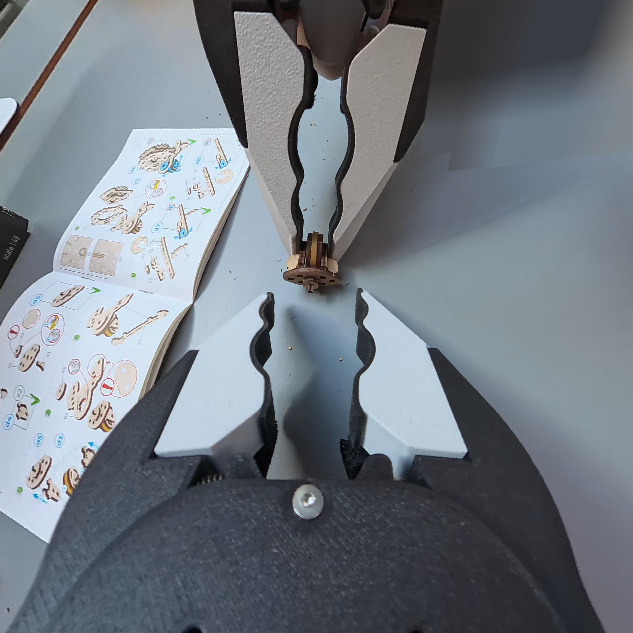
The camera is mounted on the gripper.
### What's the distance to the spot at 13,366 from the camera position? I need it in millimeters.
184

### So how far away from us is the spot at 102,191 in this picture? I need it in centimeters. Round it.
23

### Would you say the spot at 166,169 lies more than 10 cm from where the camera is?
yes

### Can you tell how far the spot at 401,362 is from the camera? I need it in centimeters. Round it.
9

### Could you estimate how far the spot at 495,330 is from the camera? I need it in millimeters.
135

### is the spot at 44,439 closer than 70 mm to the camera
no

